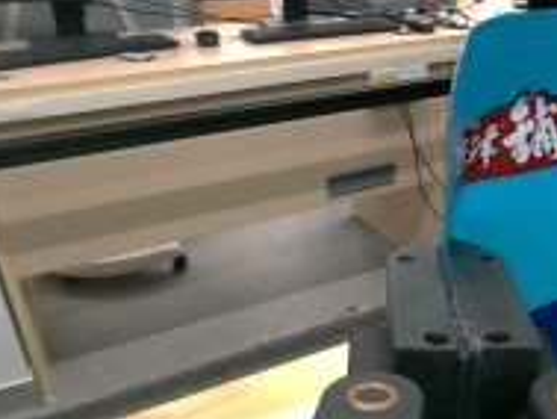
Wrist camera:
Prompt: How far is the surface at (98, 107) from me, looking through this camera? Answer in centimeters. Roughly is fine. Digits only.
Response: 140

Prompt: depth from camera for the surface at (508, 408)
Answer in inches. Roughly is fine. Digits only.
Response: 3

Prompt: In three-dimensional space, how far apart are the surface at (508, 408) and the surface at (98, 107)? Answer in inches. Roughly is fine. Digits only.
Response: 55

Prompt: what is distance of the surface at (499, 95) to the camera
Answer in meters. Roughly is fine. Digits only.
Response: 0.12

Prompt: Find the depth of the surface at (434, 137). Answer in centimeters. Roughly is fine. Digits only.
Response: 179

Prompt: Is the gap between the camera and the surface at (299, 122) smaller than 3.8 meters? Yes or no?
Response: Yes

